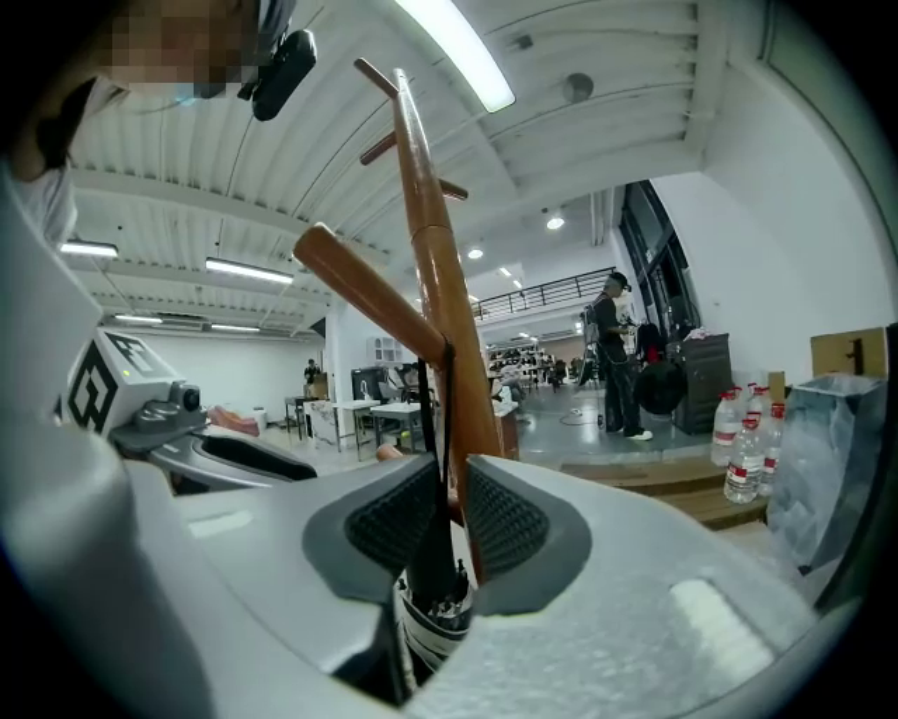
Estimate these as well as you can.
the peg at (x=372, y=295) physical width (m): 0.018
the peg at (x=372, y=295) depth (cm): 8.4
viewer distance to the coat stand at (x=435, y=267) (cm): 12.9
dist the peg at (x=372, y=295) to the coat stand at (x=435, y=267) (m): 0.059
